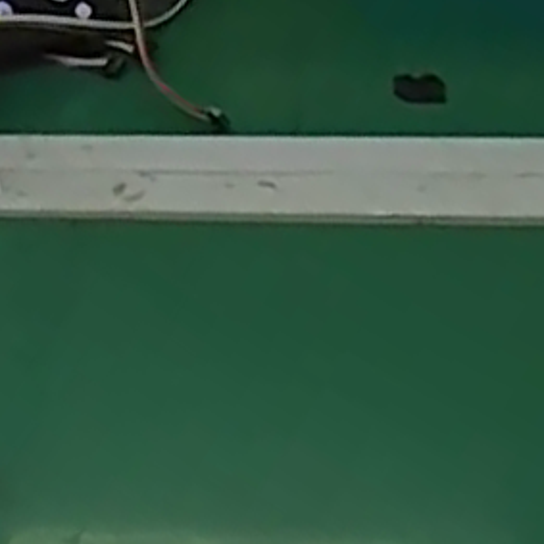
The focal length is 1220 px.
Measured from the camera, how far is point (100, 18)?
2.863 feet

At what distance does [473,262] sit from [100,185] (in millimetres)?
227

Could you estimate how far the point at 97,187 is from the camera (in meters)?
0.75

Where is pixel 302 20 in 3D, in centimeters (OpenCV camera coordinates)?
(2.4, -19.8, 95.9)

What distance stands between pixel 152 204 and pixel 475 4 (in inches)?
15.91

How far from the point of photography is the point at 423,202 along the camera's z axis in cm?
73.3

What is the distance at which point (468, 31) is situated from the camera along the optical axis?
1028mm

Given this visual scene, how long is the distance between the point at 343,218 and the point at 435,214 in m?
0.06

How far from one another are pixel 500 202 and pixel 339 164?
3.89 inches

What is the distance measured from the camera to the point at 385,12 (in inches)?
38.55

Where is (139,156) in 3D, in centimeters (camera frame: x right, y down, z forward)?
(-8.5, -7.4, 77.5)

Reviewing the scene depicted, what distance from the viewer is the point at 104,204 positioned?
740 millimetres

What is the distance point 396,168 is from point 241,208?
0.10m

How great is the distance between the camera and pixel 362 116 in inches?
39.01

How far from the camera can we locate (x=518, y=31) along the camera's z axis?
1.04 meters

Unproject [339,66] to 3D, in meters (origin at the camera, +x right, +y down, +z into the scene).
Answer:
(0.053, -0.163, 0.971)

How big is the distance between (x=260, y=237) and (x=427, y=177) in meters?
0.11

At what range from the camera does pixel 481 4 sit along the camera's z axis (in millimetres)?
1017
